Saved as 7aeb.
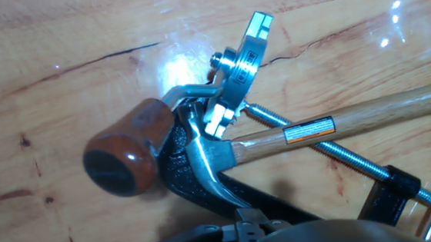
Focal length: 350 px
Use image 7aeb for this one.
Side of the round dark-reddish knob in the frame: left.
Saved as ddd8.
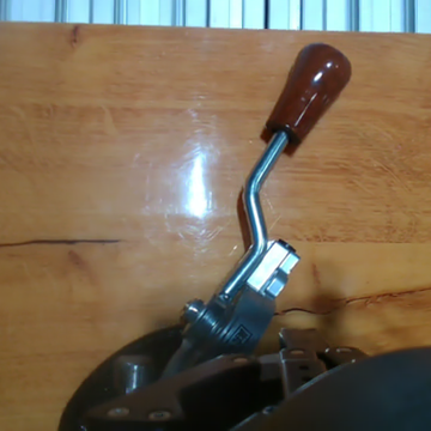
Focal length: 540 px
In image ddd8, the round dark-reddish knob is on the right.
